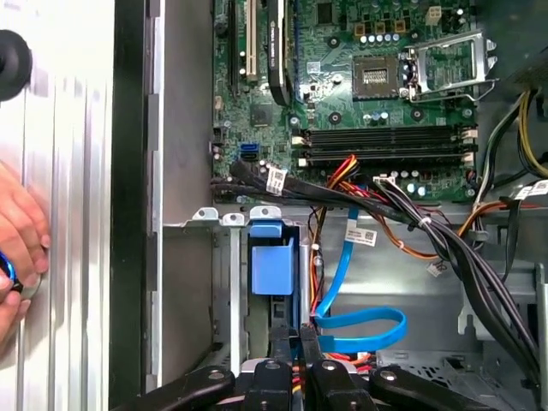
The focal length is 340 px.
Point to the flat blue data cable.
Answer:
(368, 341)

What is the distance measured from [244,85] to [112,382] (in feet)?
0.89

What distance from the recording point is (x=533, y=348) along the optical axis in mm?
189

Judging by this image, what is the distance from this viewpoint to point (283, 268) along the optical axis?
0.18 meters

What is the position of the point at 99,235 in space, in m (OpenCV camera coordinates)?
(-0.190, 0.029, 0.372)

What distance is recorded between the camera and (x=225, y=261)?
0.34m

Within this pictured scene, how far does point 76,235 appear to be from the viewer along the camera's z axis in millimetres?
376

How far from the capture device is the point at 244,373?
0.12 m

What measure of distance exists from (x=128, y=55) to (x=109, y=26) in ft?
0.84

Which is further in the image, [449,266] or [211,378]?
[449,266]

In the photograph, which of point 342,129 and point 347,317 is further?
point 342,129

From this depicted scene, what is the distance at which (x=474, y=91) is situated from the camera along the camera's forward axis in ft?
0.98

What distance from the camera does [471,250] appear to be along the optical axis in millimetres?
234

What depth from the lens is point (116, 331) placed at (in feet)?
0.58

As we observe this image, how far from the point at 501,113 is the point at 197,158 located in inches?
10.98

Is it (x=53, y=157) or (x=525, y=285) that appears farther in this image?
(x=53, y=157)

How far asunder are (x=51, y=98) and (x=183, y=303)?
302 mm

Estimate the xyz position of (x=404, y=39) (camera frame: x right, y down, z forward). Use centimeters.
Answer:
(12.3, -15.8, 31.5)
